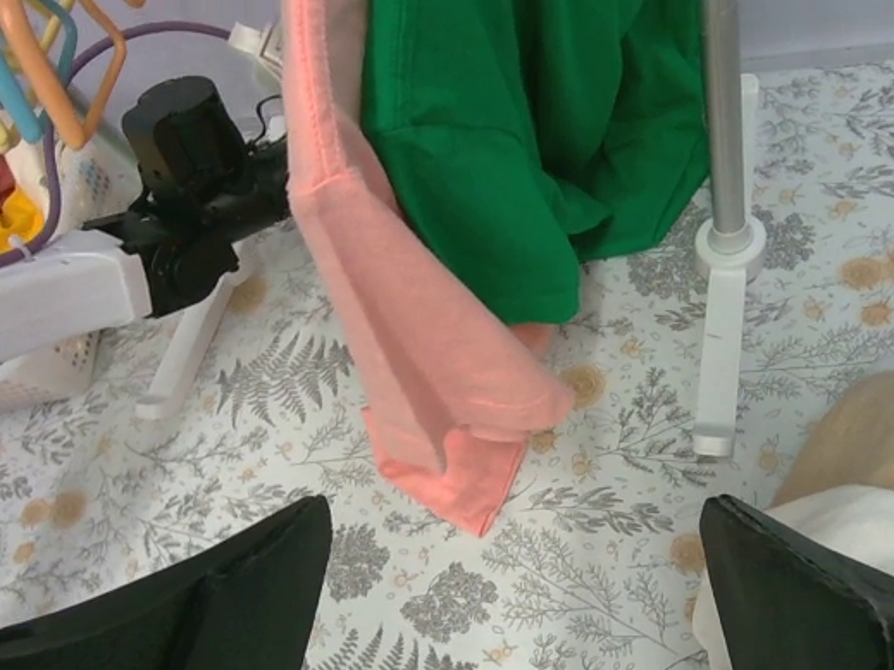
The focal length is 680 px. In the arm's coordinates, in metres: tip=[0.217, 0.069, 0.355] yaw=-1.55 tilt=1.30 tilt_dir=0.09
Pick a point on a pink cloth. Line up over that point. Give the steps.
Pink cloth: at (457, 386)
Where the gripper would land: (647, 651)
Error right in the picture ≈ -0.079 m
Error up in the picture ≈ 0.125 m
Picture right, in the arm's axes = (cos(yaw), sin(yaw)) = (cos(-1.55), sin(-1.55)) = (0.021, -1.000)
Picture up, in the arm's axes = (-sin(yaw), cos(yaw)) = (1.000, 0.021)
Move = error right * picture right + error up * picture up = -0.079 * (0.021, -1.000) + 0.125 * (1.000, 0.021) = (0.123, 0.082) m
Target = tip + move = (0.217, 0.069) + (0.123, 0.082) = (0.340, 0.151) m
Length of the move = sqrt(0.123^2 + 0.082^2) = 0.148 m
Already lined up (within 0.02 m)? 0.148 >= 0.02, so no
